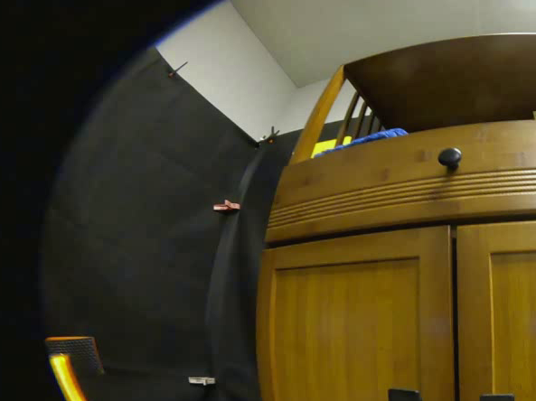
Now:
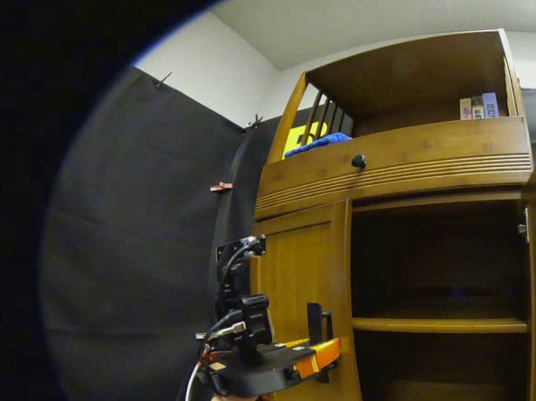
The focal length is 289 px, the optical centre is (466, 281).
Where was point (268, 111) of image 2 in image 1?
[286, 125]
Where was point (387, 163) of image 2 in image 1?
[497, 167]
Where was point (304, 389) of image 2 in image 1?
out of view
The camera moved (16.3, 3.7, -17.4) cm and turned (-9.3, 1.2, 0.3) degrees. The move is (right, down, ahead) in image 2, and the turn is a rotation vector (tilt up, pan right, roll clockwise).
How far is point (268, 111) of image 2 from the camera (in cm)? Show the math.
In image 1: (286, 125)
Lens distortion: too large to triangulate
Estimated depth ≈ 105.9 cm
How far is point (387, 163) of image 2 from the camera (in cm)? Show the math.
In image 1: (497, 167)
Lens distortion: too large to triangulate
Estimated depth ≈ 44.6 cm
